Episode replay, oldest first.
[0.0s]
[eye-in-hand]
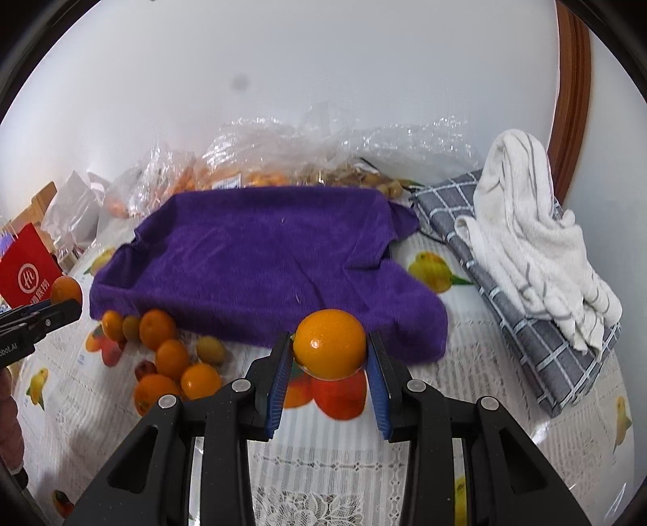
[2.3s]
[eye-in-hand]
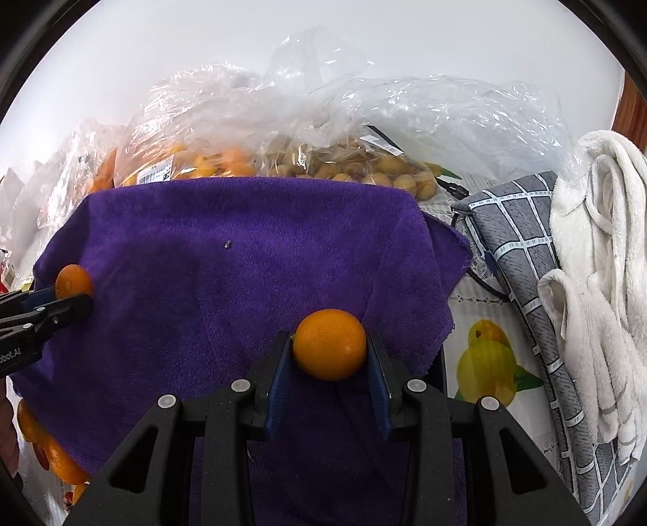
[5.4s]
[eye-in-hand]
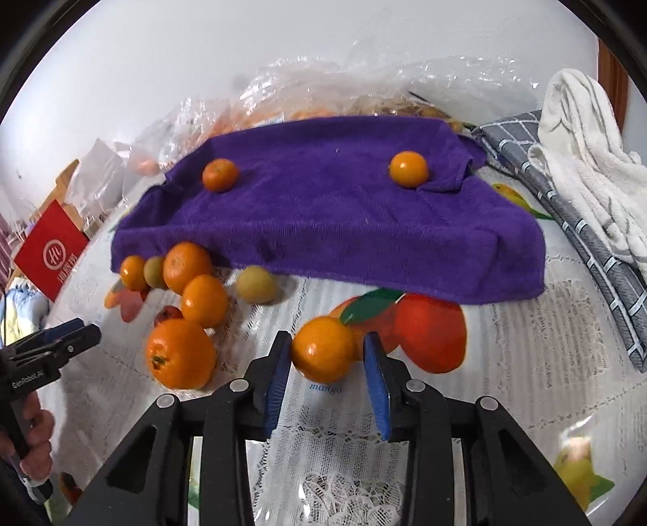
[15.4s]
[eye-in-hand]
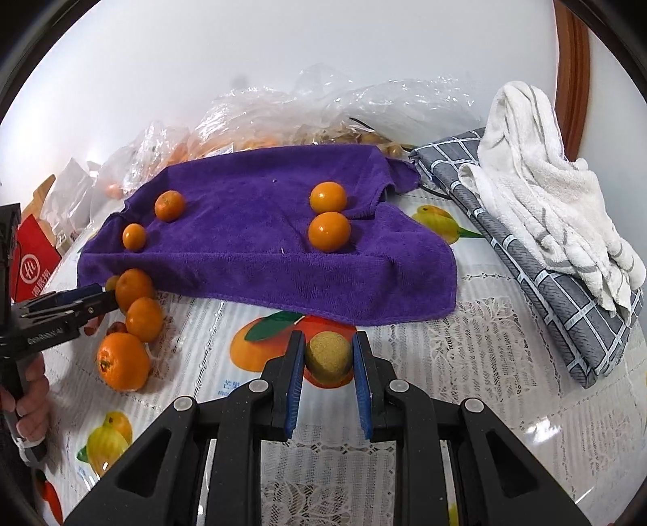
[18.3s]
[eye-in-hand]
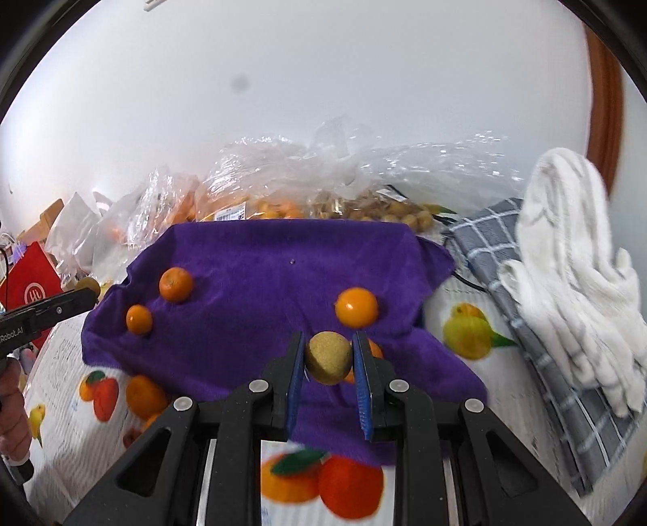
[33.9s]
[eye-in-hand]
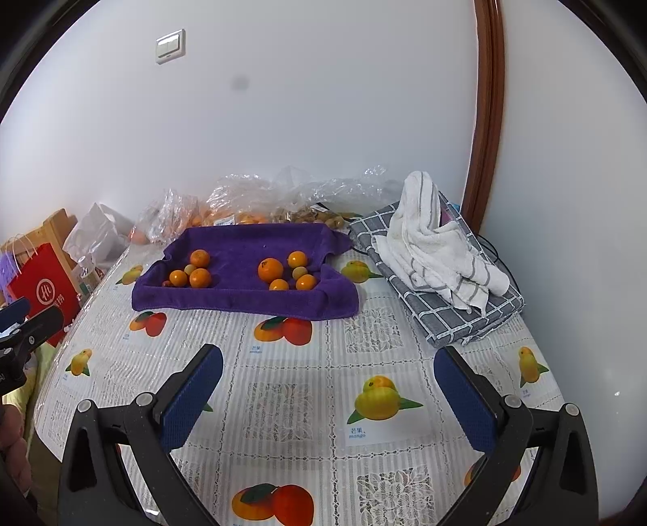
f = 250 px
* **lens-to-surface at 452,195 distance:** 24.2 inches.
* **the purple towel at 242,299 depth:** 14.1 inches.
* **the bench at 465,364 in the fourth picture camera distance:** 5.2 inches.
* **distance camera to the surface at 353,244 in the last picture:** 20.3 inches.
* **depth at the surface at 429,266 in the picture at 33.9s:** 14.1 inches.
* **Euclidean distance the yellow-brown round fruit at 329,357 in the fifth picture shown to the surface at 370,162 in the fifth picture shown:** 9.0 inches.
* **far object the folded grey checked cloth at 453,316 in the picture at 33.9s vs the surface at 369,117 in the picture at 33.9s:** The surface at 369,117 in the picture at 33.9s.
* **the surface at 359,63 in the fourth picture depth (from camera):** 11.4 inches.
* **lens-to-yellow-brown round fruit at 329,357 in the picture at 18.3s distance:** 4.1 inches.
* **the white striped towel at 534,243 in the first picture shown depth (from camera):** 7.2 inches.
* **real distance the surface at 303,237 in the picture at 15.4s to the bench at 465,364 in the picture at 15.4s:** 6.3 inches.
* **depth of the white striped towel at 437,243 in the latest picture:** 14.0 inches.
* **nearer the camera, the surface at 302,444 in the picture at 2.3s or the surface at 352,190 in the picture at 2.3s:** The surface at 302,444 in the picture at 2.3s.
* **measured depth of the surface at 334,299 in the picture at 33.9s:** 14.1 inches.
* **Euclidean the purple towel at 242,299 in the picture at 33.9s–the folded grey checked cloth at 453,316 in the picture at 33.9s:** 12.3 inches.
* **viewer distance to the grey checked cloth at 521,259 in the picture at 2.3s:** 5.3 inches.
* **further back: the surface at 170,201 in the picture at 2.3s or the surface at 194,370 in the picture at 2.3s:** The surface at 170,201 in the picture at 2.3s.
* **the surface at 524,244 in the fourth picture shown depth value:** 6.2 inches.
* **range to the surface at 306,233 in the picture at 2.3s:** 6.7 inches.
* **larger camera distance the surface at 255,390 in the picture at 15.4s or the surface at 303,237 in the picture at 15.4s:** The surface at 303,237 in the picture at 15.4s.
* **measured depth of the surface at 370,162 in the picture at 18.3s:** 10.1 inches.
